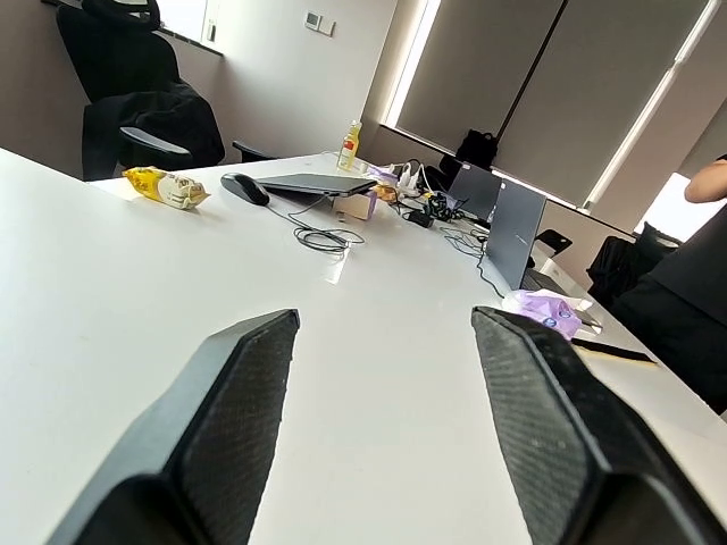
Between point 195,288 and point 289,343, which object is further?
point 195,288

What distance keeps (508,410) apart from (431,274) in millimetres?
657

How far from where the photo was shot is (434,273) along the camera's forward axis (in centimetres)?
73.6

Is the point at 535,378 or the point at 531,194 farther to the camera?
the point at 531,194

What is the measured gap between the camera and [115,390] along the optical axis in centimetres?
23.9

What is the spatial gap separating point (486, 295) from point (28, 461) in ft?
2.30

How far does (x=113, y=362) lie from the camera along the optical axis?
0.843 ft

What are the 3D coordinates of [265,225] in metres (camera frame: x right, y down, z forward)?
(-0.193, -0.123, 0.603)

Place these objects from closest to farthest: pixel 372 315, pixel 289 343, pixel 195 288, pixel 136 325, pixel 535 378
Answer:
pixel 535 378
pixel 289 343
pixel 136 325
pixel 195 288
pixel 372 315

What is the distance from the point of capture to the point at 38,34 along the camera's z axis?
0.99 metres

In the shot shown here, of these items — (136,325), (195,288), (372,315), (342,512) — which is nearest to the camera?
(342,512)

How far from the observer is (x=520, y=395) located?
0.07 meters

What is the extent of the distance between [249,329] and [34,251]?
1.264 ft

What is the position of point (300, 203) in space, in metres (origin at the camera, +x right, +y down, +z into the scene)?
(-0.173, -0.212, 0.792)

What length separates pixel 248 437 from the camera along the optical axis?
0.07m

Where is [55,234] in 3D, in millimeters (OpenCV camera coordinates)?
(-331, -63, 356)

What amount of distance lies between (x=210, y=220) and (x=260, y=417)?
527 mm

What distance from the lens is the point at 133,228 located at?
0.42 m

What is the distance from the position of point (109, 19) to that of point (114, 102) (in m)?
0.30

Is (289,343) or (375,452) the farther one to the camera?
(375,452)

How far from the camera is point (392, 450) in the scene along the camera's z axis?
0.29 meters

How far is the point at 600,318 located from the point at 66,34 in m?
1.78

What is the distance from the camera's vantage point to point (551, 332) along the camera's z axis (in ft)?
0.24
